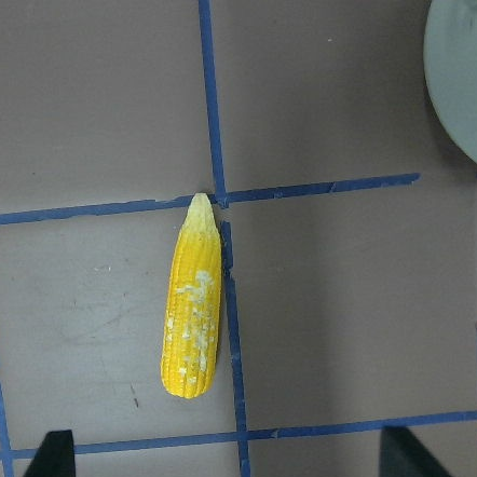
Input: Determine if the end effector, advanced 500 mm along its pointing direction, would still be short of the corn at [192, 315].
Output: No.
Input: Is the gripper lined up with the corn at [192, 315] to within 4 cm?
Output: Yes.
